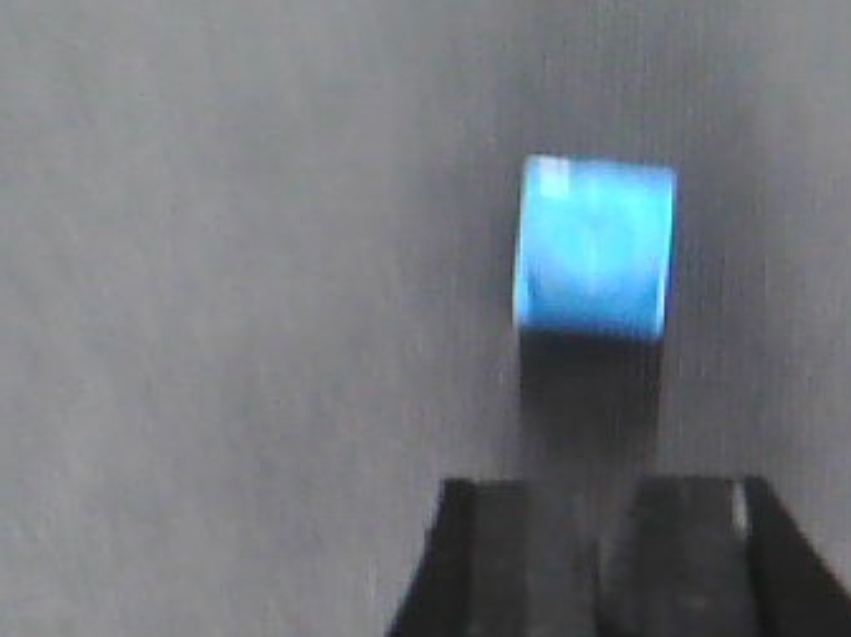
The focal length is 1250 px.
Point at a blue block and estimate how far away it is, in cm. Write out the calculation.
Pixel: (594, 218)
Edges: (519, 241), (670, 254)
Size in pixels = √((670 − 519)² + (254 − 241)²) = 152 px
Physical size ≈ 3.1 cm
Depth = focal length × physical size / size in pixels = 1250 × 3.1 / 152 = 25.5 cm
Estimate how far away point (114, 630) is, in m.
0.28
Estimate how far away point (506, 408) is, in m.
0.29
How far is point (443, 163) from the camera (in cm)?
29.2
